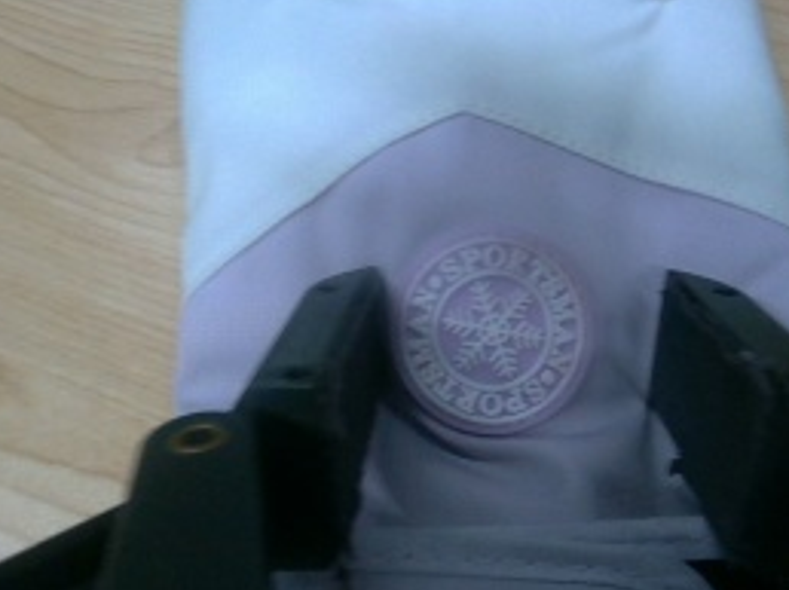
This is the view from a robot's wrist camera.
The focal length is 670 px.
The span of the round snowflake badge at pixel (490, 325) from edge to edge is 1.1 inches.
